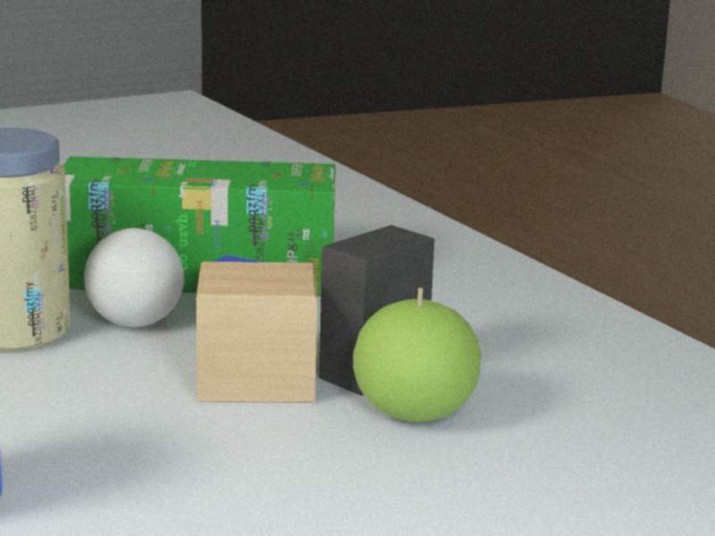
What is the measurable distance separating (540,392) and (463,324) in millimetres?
89

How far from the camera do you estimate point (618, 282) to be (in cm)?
304.5

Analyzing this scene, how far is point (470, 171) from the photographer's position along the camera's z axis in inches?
147.87

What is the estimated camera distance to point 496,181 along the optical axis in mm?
3683

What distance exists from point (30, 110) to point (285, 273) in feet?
2.31

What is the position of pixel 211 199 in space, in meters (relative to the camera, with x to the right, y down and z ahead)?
(-0.099, -0.046, 1.055)

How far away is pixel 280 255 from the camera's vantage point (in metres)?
1.07

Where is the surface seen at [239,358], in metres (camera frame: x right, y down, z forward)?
(-0.068, 0.053, 0.900)

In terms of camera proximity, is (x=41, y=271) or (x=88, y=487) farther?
(x=41, y=271)

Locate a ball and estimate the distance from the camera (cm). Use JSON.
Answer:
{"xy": [134, 278], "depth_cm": 97.9}

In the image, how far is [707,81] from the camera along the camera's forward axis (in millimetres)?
4399

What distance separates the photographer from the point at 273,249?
3.500 feet

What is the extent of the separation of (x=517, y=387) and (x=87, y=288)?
0.28 meters

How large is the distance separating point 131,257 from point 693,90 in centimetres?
369.4

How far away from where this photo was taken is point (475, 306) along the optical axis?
1.07 m

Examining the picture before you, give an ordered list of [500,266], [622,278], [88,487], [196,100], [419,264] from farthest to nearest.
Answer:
[622,278] > [196,100] > [500,266] > [419,264] > [88,487]

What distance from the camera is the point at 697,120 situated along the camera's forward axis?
169.80 inches

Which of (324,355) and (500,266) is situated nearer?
(324,355)
